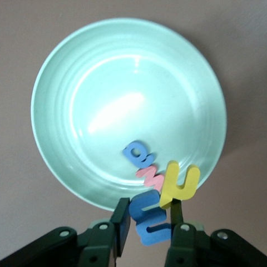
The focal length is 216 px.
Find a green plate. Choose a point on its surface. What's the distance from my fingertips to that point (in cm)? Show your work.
Where the fingertips would meet: at (149, 217), depth ≈ 16.4 cm
Green plate: at (106, 100), depth ≈ 23.4 cm
Ahead = object depth − fingertip depth = 23.4 − 16.4 = 7.0 cm
Right of the fingertips ≈ -5.2 cm
Down from the fingertips ≈ -10.1 cm
Total distance = √(ahead² + right² + down²) = √(7.0² + (-5.2)² + (-10.1)²) = 13.3 cm
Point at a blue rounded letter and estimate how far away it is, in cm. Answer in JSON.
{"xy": [135, 151], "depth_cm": 24.4}
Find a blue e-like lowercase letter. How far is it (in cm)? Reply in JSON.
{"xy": [150, 222], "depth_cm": 14.9}
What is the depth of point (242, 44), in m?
0.214
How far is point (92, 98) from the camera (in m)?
0.234
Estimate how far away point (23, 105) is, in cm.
24.7
